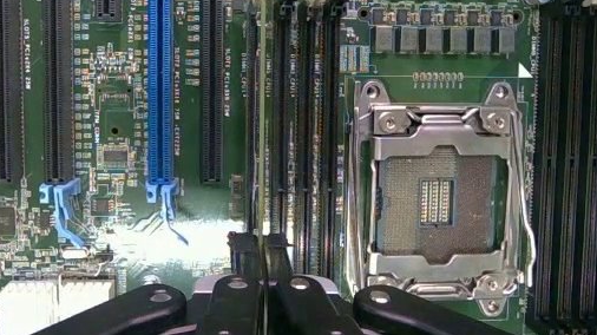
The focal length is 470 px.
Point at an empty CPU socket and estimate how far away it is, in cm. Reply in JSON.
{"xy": [441, 191], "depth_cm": 19.8}
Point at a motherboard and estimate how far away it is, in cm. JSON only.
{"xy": [112, 109], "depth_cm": 19.2}
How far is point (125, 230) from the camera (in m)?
0.195
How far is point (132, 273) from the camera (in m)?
0.196
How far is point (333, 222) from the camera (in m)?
0.197
